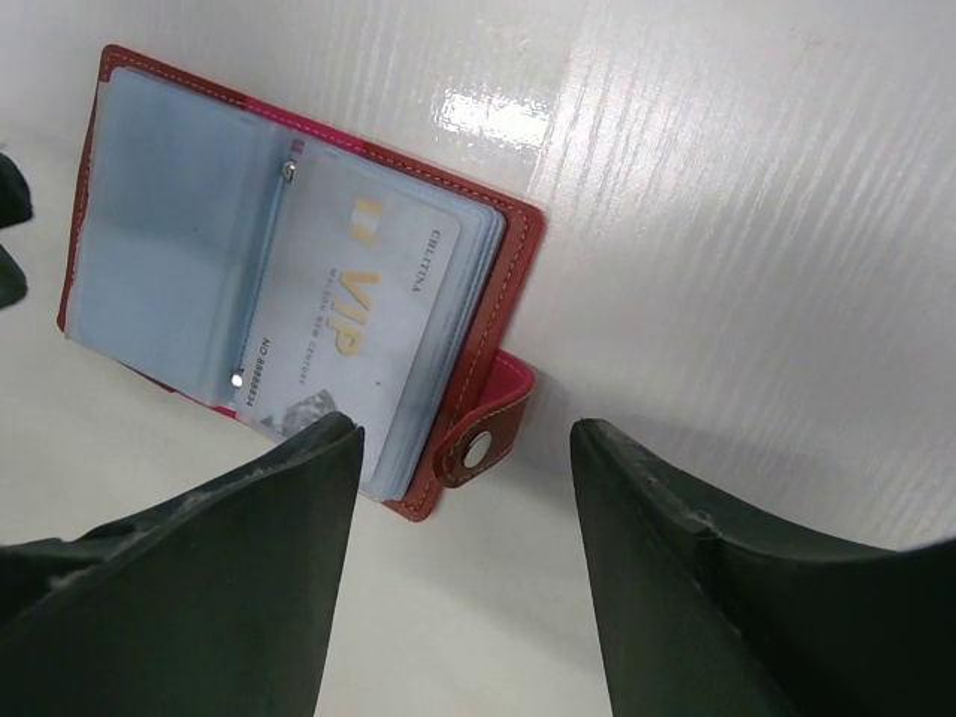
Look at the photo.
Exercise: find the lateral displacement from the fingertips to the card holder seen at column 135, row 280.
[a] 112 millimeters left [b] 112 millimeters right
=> [a] 112 millimeters left
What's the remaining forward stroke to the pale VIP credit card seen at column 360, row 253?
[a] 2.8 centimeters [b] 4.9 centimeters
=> [b] 4.9 centimeters
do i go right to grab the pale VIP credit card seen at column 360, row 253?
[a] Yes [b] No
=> [b] No
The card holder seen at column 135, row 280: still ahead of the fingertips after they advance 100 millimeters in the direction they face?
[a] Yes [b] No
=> [b] No
